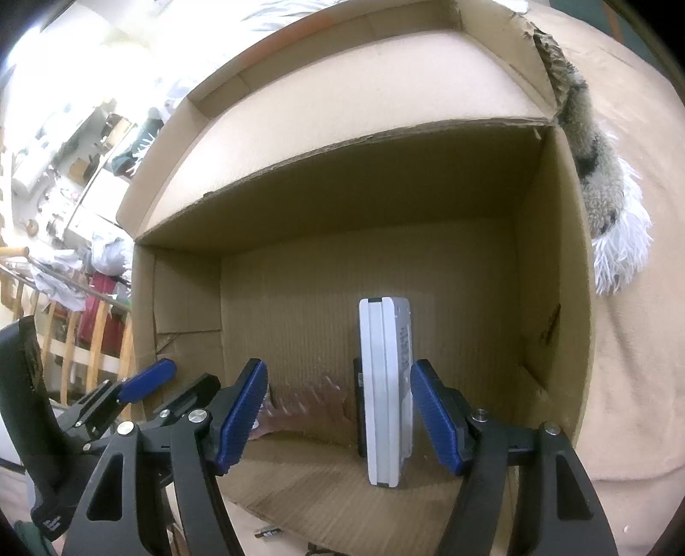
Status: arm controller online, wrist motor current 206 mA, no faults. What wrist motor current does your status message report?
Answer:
The status message reports a wrist motor current of 206 mA.
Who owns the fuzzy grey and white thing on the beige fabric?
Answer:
I can't tell from the photo who owns it.
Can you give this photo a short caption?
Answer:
Gripper reaching into a cardboard box
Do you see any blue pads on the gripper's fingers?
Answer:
Yes, there are blue pads.
Distance of the point near (x=383, y=385) relative to the spot at pixel (x=519, y=279)?
Answer:
107 millimeters
